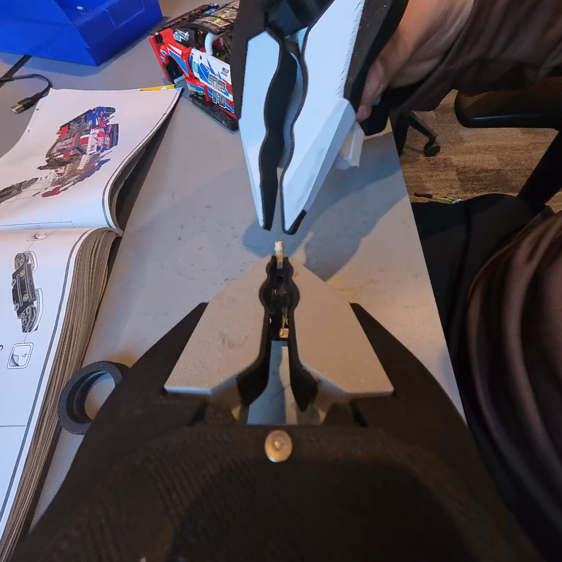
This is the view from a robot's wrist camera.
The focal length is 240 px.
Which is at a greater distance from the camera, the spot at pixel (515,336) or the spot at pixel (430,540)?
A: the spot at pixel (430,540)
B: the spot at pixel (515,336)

B

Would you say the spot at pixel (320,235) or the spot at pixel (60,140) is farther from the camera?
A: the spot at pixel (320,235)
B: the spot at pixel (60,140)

B

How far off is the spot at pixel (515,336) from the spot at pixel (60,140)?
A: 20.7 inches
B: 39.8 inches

A

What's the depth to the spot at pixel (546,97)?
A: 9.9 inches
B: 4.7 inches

A

